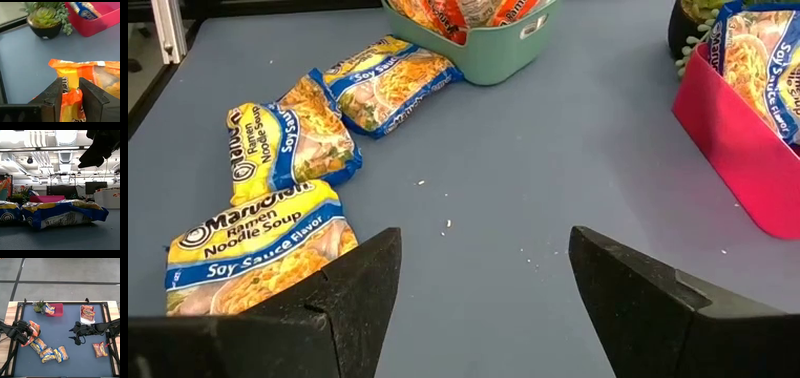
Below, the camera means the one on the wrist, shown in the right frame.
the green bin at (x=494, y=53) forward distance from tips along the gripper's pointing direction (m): 0.28
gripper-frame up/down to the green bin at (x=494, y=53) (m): 0.06 up
